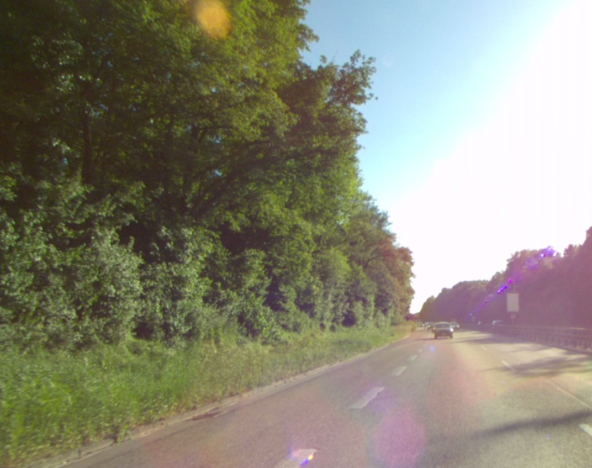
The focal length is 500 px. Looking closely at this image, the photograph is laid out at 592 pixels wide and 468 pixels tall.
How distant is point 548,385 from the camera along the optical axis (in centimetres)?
1069

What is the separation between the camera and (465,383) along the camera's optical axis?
485 inches

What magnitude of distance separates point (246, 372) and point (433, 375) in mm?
5363

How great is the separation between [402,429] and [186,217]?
16.7 m

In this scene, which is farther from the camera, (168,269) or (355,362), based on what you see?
(355,362)

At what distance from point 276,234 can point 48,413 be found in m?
20.6

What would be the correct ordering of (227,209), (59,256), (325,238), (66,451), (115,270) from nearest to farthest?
(66,451)
(59,256)
(115,270)
(227,209)
(325,238)

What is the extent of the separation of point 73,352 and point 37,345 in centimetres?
187

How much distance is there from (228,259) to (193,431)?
1666 centimetres

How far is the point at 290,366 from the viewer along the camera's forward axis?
635 inches

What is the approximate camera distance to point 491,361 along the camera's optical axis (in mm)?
18054

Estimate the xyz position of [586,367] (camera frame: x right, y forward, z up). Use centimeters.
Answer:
(921, 1402, -411)

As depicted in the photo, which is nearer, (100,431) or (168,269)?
(100,431)

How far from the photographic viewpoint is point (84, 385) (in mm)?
9444

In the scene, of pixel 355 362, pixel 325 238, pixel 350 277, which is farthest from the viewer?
pixel 350 277

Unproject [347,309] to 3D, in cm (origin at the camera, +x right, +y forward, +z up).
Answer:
(464, 4492, -652)

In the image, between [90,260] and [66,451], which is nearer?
[66,451]

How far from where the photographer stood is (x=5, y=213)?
580 inches

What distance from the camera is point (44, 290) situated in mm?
14099

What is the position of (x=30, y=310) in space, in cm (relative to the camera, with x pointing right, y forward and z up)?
(-525, 1283, -178)

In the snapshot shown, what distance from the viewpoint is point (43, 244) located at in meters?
14.5

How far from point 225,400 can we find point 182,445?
3811 millimetres

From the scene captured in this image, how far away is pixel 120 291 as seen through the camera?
15824 mm
